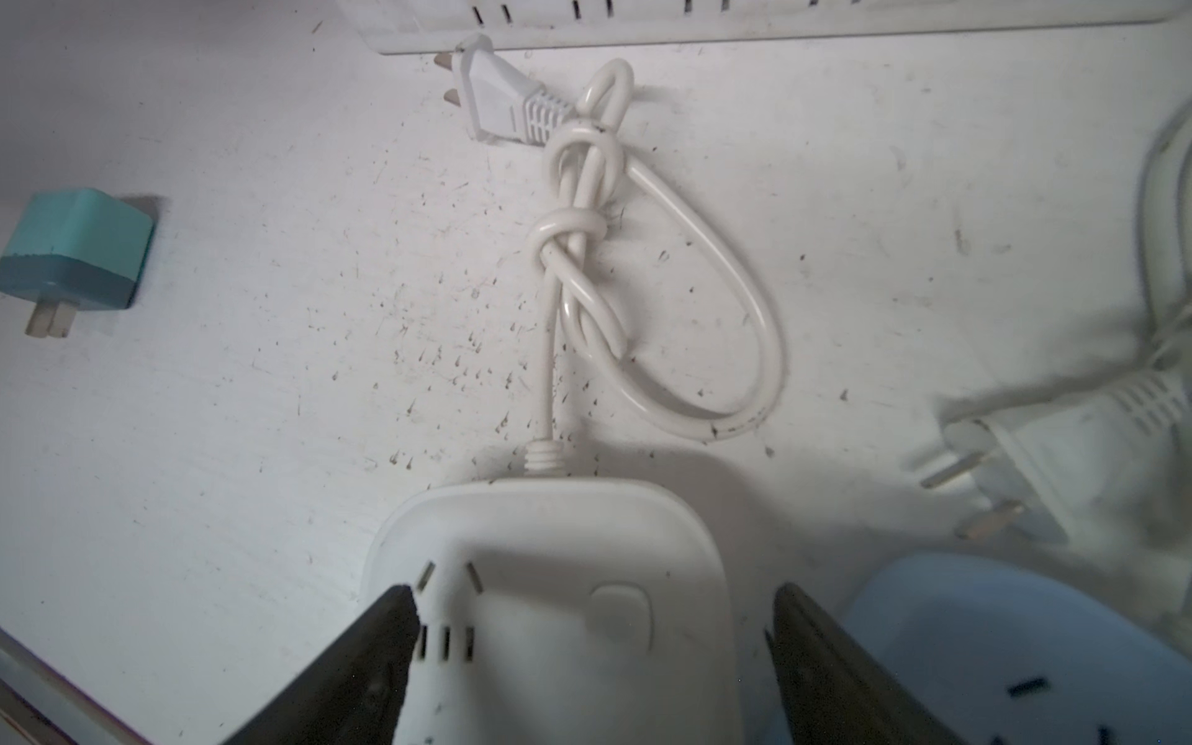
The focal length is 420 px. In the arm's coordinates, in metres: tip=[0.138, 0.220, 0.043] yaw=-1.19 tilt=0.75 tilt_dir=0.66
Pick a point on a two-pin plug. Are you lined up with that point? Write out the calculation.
Two-pin plug: pixel (496, 89)
Where the gripper would land if lowered straight down: (618, 571)
Gap right in the picture ≈ -0.032 m
Gap up in the picture ≈ 0.145 m
Picture right, in the arm's axes = (cos(yaw), sin(yaw)) = (cos(-1.19), sin(-1.19)) = (0.372, -0.928)
Picture up, in the arm's axes = (-sin(yaw), cos(yaw)) = (0.928, 0.372)
Move = gap right × picture right + gap up × picture up = -0.032 × (0.372, -0.928) + 0.145 × (0.928, 0.372) = (0.123, 0.084) m
New position = tip + move = (0.138, 0.220) + (0.123, 0.084) = (0.261, 0.304) m
Distance to move = √(0.123² + 0.084²) = 0.149 m
Lined up (within 0.02 m)? 0.149 ≥ 0.02, so no
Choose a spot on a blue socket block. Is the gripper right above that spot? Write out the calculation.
Blue socket block: pixel (999, 645)
Where the gripper would land if lowered straight down: (618, 571)
Gap right in the picture ≈ 0.083 m
Gap up in the picture ≈ -0.005 m
Picture right, in the arm's axes = (cos(yaw), sin(yaw)) = (cos(-1.19), sin(-1.19)) = (0.372, -0.928)
Picture up, in the arm's axes = (-sin(yaw), cos(yaw)) = (0.928, 0.372)
Move = gap right × picture right + gap up × picture up = 0.083 × (0.372, -0.928) + (-0.005) × (0.928, 0.372) = (0.026, -0.079) m
New position = tip + move = (0.138, 0.220) + (0.026, -0.079) = (0.164, 0.141) m
Distance to move = √(0.026² + (-0.079)²) = 0.083 m
Lined up (within 0.02 m)? 0.083 ≥ 0.02, so no
